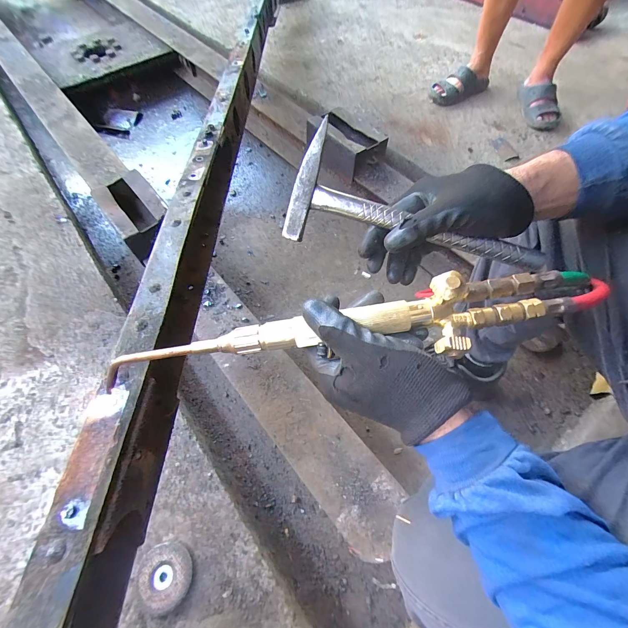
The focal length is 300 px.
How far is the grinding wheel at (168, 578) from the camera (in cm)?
49.4
